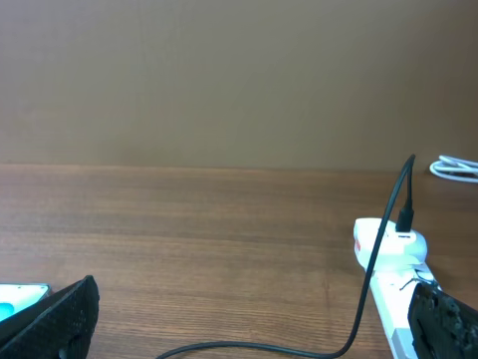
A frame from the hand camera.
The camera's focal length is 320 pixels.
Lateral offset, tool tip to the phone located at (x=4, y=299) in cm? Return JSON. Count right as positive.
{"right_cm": -25.5}
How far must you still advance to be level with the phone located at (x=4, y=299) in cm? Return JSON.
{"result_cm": 17.0}
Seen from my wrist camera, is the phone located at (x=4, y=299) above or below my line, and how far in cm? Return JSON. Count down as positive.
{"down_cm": 17.5}
